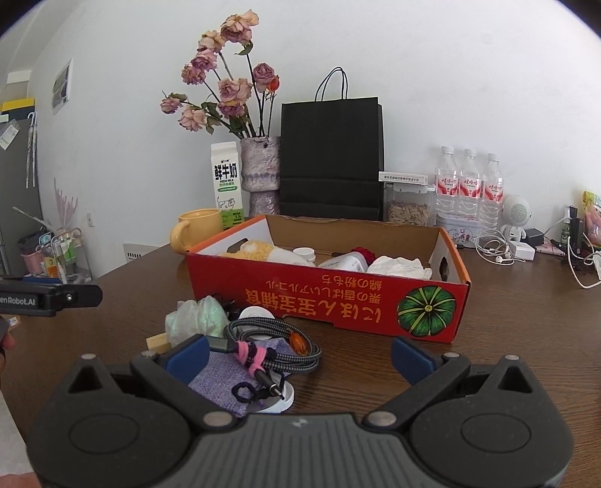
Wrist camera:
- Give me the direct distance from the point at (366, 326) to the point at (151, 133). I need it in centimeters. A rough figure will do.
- 112 cm
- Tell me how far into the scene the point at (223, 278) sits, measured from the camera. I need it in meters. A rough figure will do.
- 0.32 m
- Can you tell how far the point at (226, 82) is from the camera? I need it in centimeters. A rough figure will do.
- 53 cm
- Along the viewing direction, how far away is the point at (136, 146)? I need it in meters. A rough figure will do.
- 0.98 m
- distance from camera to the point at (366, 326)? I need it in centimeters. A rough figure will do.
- 28 cm
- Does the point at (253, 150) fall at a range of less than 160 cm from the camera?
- Yes
